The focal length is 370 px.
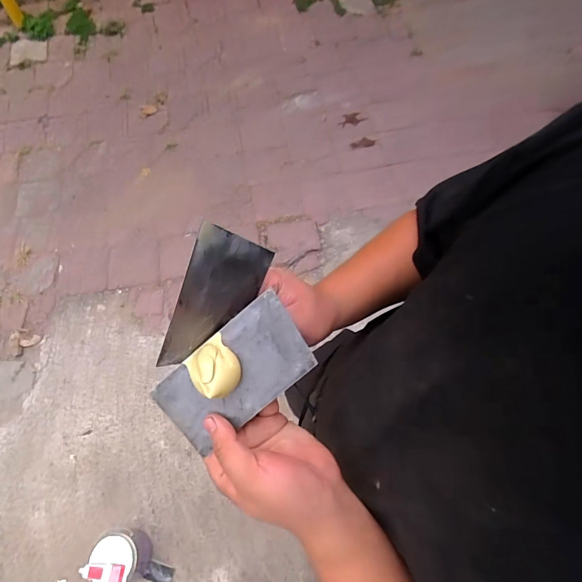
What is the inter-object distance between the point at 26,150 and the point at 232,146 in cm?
116.8

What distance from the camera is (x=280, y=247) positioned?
1735mm

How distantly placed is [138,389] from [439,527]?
1.441m

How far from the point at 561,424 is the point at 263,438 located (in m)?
0.217

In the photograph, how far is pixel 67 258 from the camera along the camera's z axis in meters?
1.695

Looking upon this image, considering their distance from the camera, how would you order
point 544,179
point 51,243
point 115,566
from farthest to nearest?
point 51,243, point 115,566, point 544,179

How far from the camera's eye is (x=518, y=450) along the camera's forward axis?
0.703 ft

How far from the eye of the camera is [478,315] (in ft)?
0.876

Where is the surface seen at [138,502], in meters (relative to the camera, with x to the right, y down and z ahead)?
(-0.560, 0.774, 1.309)

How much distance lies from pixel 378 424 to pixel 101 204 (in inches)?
76.17

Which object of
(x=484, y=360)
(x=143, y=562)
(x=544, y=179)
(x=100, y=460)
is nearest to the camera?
(x=484, y=360)

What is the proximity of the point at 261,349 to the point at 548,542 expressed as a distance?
0.684 ft

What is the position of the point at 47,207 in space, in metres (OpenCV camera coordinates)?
(-1.240, -0.426, 1.812)

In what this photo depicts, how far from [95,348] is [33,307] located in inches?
14.20

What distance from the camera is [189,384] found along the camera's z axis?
31.6 centimetres

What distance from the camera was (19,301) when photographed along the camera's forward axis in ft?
5.234

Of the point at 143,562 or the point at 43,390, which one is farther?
the point at 43,390

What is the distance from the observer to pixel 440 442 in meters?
0.260

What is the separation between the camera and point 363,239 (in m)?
1.848

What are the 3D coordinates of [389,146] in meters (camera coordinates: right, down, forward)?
(0.527, -0.788, 2.117)

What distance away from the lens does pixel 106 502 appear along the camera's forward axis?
4.265ft

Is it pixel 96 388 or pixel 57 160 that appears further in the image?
pixel 57 160
